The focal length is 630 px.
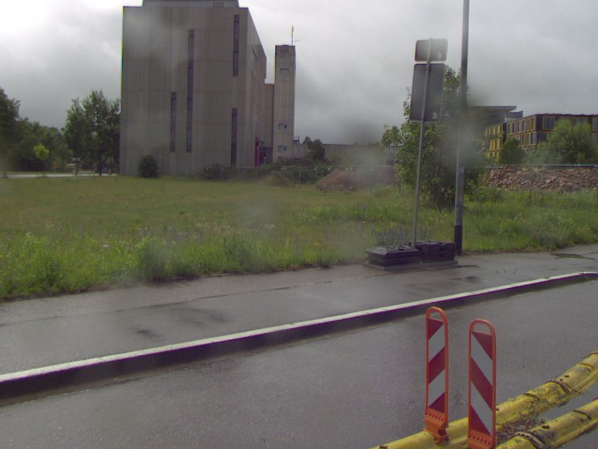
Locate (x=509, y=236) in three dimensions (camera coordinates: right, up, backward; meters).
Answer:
(4.50, -0.25, -13.61)

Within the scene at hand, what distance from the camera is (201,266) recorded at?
28.1 ft

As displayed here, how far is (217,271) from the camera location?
334 inches

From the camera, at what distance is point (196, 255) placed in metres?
8.75

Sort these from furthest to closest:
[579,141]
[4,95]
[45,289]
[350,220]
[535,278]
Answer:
[579,141] > [4,95] > [350,220] > [535,278] > [45,289]

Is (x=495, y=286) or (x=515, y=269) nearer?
(x=495, y=286)

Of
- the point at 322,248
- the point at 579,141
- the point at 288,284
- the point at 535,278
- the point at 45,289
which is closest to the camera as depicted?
the point at 45,289

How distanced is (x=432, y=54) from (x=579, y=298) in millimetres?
4092

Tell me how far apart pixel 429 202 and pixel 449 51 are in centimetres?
1379

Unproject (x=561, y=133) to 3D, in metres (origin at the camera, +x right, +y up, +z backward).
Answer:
(32.07, 10.74, -77.53)

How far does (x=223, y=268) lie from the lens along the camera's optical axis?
8.67 m

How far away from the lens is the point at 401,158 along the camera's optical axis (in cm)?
2323

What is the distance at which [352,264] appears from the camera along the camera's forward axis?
991 cm

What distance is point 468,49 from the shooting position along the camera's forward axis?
11437 millimetres

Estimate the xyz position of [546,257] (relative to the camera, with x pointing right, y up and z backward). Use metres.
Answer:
(4.76, -0.60, -12.32)

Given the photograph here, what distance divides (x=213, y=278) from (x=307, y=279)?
48.5 inches

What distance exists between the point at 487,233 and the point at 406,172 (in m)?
8.17

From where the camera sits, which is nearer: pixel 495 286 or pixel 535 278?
pixel 495 286

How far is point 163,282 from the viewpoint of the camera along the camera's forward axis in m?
7.67

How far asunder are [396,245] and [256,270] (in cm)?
254

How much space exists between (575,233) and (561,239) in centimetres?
95

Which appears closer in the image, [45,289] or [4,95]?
[45,289]

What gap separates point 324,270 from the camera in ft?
29.8
